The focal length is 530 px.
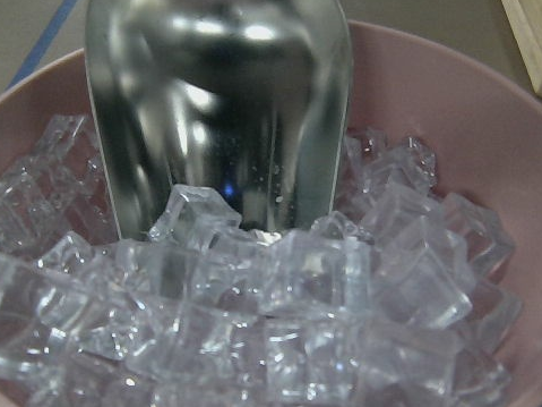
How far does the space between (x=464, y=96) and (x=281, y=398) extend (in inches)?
5.70

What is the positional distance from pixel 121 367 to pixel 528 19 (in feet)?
1.271

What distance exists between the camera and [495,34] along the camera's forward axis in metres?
0.407

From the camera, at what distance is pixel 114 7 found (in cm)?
19.0

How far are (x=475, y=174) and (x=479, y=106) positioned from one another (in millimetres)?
27

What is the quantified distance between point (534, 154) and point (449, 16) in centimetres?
26.3

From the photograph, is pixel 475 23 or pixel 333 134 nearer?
pixel 333 134

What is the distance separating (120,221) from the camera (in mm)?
198

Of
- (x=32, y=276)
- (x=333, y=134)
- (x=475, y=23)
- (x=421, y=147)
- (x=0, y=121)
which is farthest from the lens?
(x=475, y=23)

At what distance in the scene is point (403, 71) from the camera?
0.227 meters

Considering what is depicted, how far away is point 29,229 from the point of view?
0.174 metres

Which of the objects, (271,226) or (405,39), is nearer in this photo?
(271,226)

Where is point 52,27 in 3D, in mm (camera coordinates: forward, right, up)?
(384, -158, 127)

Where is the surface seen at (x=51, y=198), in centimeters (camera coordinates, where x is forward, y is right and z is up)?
(18.5, -7.8, 0.2)

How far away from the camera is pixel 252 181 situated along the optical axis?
196 mm

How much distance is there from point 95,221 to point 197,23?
3.18 inches

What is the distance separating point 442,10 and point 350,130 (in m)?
0.238

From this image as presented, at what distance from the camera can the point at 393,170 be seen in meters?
0.219

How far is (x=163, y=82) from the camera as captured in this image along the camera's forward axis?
18.8 cm

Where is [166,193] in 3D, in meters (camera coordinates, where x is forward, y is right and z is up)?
(0.193, -0.038, 0.004)

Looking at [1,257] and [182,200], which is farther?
[182,200]

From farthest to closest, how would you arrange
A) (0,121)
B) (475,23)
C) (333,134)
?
(475,23)
(333,134)
(0,121)

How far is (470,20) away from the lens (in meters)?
0.417
